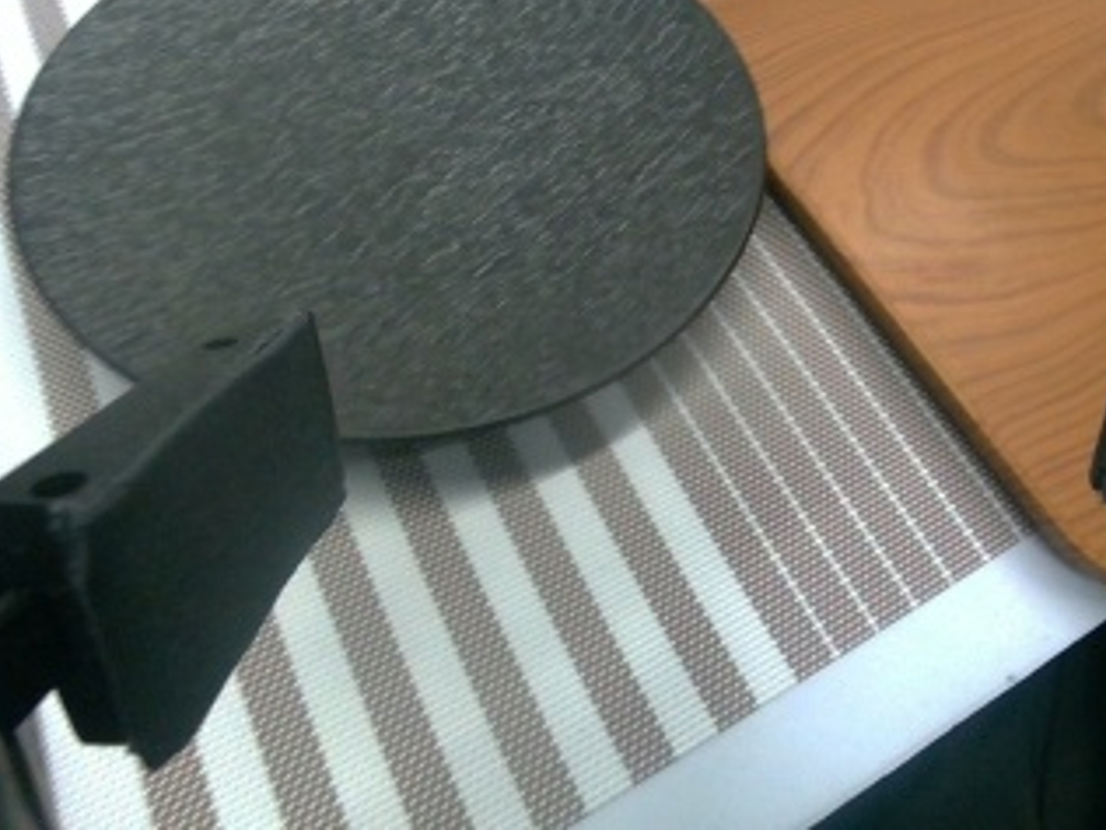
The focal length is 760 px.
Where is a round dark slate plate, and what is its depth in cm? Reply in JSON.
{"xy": [442, 166], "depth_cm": 22.6}
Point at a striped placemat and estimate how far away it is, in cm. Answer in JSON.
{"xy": [589, 576], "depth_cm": 18.8}
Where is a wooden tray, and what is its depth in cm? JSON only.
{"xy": [1069, 159], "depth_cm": 26.4}
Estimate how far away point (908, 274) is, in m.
0.235
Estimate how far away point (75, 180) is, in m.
0.201
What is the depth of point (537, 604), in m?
0.184
